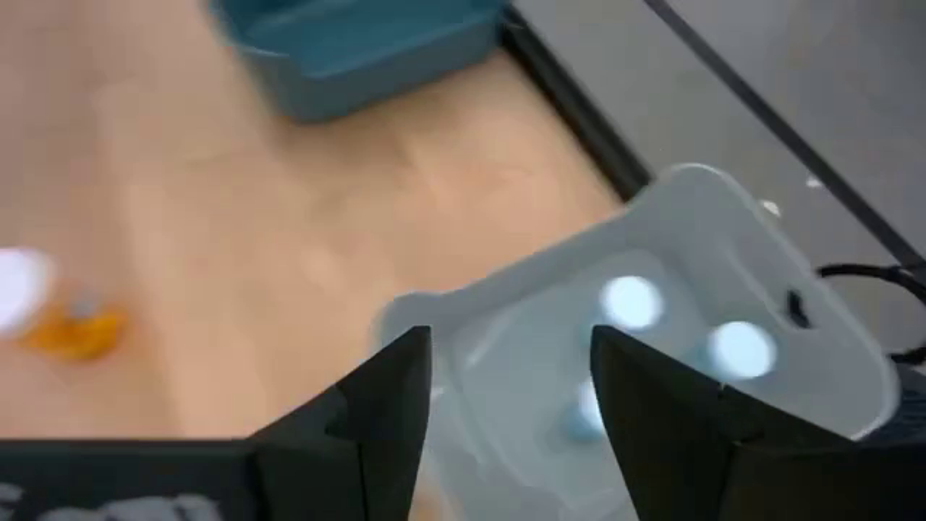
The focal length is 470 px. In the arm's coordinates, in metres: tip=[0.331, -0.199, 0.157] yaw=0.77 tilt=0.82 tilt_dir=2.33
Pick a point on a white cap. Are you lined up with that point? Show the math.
White cap: at (26, 268)
Going straight down, the gripper lands at: (480, 429)
Offset right in the picture ≈ -0.214 m
Offset up in the picture ≈ 0.062 m
Picture right, in the arm's axes = (cos(yaw), sin(yaw)) = (cos(0.77), sin(0.77)) = (0.718, 0.696)
Picture up, in the arm's axes = (-sin(yaw), cos(yaw)) = (-0.696, 0.718)
Move = offset right * picture right + offset up * picture up = -0.214 * (0.718, 0.696) + 0.062 * (-0.696, 0.718) = (-0.197, -0.104) m
Target = tip + move = (0.331, -0.199) + (-0.197, -0.104) = (0.134, -0.303) m
Length of the move = sqrt((-0.197)^2 + (-0.104)^2) = 0.223 m
Lined up (within 0.02 m)? 0.223 >= 0.02, so no
